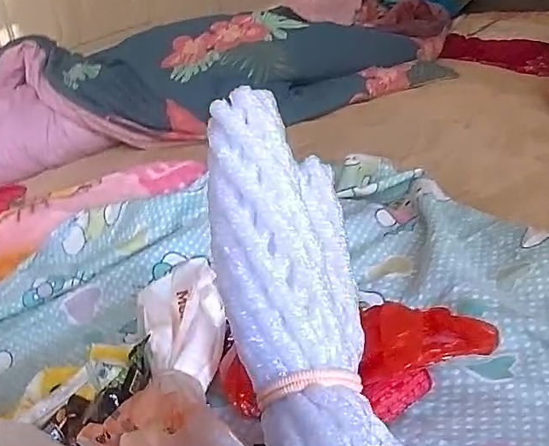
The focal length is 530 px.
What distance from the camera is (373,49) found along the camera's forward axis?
1.058 m

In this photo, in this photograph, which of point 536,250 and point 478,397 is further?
point 536,250

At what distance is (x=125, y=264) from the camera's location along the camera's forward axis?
18.46 inches

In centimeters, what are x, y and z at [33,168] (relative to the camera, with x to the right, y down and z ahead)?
(-56.1, -14.9, 113.4)

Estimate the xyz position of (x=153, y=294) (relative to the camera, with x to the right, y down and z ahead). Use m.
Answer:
(-0.080, 0.045, 0.339)

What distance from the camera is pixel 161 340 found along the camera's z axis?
304 mm

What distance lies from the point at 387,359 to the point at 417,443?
0.058 meters

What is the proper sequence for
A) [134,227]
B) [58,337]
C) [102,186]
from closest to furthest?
[58,337] → [134,227] → [102,186]

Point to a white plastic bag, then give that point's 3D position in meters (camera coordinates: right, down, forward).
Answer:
(187,321), at (-0.054, 0.059, 0.312)

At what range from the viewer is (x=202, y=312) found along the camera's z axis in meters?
0.320

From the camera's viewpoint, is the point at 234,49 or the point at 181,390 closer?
the point at 181,390

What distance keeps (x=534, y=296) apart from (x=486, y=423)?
4.46 inches

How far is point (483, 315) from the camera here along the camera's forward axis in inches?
11.86

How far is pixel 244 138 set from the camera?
0.446ft

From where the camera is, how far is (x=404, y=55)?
110.8cm

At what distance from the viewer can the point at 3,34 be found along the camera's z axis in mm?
2386

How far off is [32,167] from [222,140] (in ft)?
3.750
